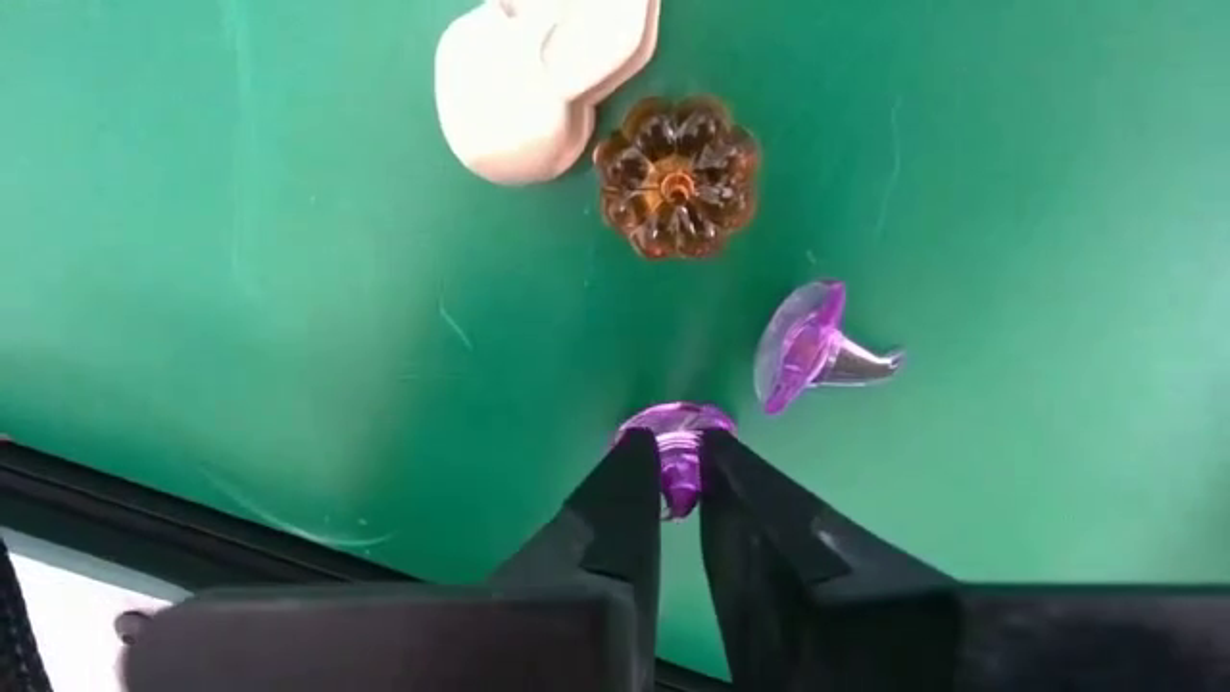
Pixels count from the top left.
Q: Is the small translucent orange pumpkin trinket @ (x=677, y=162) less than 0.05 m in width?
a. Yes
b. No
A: a
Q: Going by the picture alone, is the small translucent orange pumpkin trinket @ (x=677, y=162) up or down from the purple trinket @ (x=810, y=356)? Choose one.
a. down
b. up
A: b
